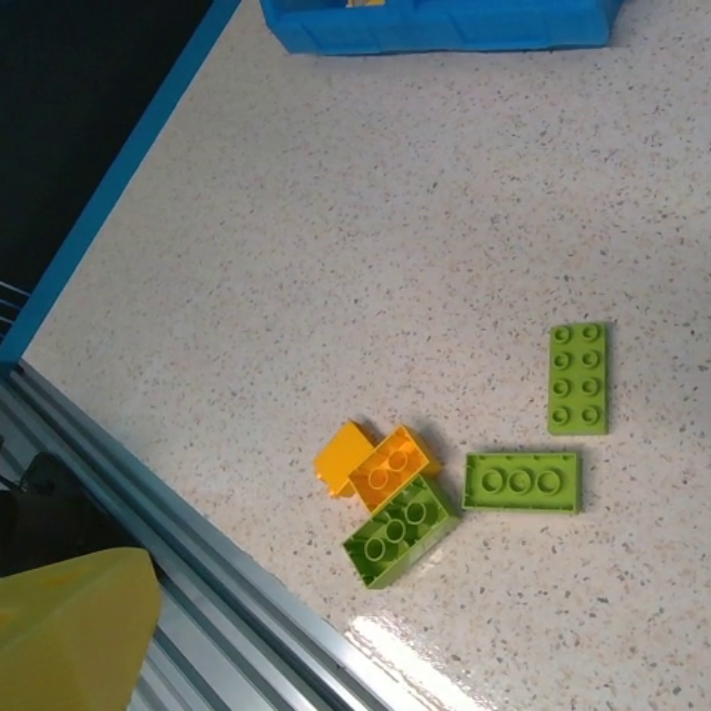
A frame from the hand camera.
Is the gripper's right side, from the camera's view, the side facing the flat green brick near [520, 480]?
Yes.
A person stands in front of the camera, facing it. Which of their hands, left or right, is farther from the flat green brick near [520, 480]?
Right.
If this photo were printed on thin paper and held up to a light, would the lone green brick near [578, 378] look to the right or left of the square green brick near [399, 531] when seen from the back?
Left.
If the lone green brick near [578, 378] were pushed sideways until it fit snugly against the square green brick near [399, 531], which way would it travel in the photo, left or right?
Left.
